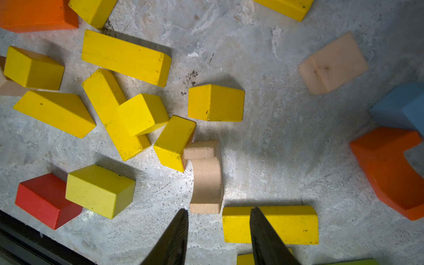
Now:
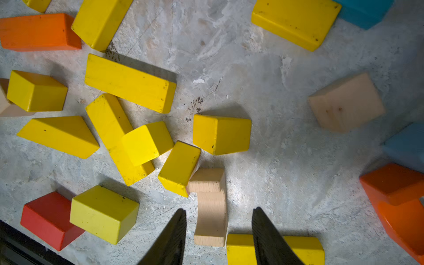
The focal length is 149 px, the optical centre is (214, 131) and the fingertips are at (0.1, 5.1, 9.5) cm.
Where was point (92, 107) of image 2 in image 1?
[89, 83]
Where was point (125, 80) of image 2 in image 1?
[121, 54]
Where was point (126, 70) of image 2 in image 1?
[122, 44]
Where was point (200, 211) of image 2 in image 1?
[196, 183]
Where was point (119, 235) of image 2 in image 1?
[115, 210]
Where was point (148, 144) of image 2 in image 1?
[143, 113]
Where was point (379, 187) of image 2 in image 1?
[367, 146]
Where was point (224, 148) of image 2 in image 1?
[218, 114]
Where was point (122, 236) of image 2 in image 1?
[117, 212]
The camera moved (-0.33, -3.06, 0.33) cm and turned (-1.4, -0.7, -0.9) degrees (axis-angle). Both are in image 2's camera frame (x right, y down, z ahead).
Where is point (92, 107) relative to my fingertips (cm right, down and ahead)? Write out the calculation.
In image 1: (89, 83)
Lens distortion: small
Corrected for the turn = (89, 83) rotated by (1.4, 0.7, 0.9) degrees = (92, 78)
Shift in y = 78 - 107 = -29 px
Pixels from centre = 78 - 131 = -53 px
Depth = (focal length * move down - pixels from centre * move ahead) / shift = (149 * (-3.06) - (-53) * 0.33) / (-29) = (-455.94 - (-17.49)) / (-29) = -438.45 / (-29) = 15.1 cm
Right of the camera ≈ -12.4 cm
Down from the camera ≈ -2.2 cm
Offset = (right, down, depth) - fingertips = (-12.4, -2.2, 15.1) - (0.1, 5.1, 9.5) = (-12.5, -7.3, 5.6) cm
Would closing now pinch that exact spot? no
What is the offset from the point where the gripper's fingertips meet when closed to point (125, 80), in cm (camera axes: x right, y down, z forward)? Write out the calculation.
In image 1: (121, 54)
Lens distortion: small
Corrected for the turn = (121, 54) rotated by (1.4, 0.7, 0.9) degrees = (124, 48)
Shift in y = 48 - 80 = -32 px
Pixels from centre = 48 - 131 = -83 px
Depth = (focal length * move down - pixels from centre * move ahead) / shift = (149 * (-3.06) - (-83) * 0.33) / (-32) = (-455.94 - (-27.39)) / (-32) = -428.55 / (-32) = 13.4 cm
Right of the camera ≈ -8.0 cm
Down from the camera ≈ -4.2 cm
Offset = (right, down, depth) - fingertips = (-8.0, -4.2, 13.4) - (0.1, 5.1, 9.5) = (-8.1, -9.3, 3.9) cm
Would closing now pinch that exact spot? no
